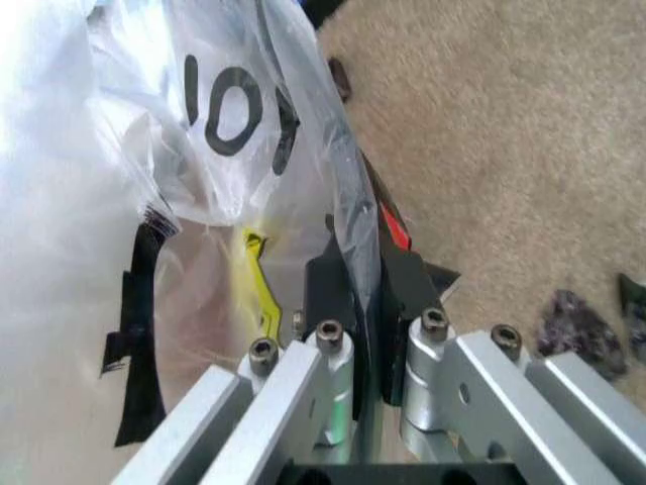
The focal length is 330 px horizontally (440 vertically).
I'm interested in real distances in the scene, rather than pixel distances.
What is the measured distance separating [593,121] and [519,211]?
8.9cm

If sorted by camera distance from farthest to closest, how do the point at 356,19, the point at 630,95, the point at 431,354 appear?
the point at 356,19 → the point at 630,95 → the point at 431,354

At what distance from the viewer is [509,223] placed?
326 millimetres

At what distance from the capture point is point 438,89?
36.7cm

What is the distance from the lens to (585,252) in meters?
0.298

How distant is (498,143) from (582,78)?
0.280 feet

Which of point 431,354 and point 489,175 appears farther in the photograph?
point 489,175

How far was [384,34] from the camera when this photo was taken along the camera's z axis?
1.296ft

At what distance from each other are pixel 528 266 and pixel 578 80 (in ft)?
0.473

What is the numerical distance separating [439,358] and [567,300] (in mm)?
290

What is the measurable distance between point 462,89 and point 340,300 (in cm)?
32.9

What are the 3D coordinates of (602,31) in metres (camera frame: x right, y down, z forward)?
(0.271, -0.154, 0.312)

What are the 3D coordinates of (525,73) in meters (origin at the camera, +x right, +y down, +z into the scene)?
(0.212, -0.133, 0.335)

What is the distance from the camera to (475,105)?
350mm

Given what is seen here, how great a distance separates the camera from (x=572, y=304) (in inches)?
11.65

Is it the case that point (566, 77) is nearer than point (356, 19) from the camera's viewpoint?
Yes

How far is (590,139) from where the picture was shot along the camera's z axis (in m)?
0.307

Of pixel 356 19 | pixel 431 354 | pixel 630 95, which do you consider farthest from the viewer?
pixel 356 19

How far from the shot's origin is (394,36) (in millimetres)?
391

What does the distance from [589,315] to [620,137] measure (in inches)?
4.95

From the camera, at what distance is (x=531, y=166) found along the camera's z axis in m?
0.324

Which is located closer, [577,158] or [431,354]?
[431,354]

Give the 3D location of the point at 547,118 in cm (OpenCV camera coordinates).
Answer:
(22.7, -9.5, 32.3)
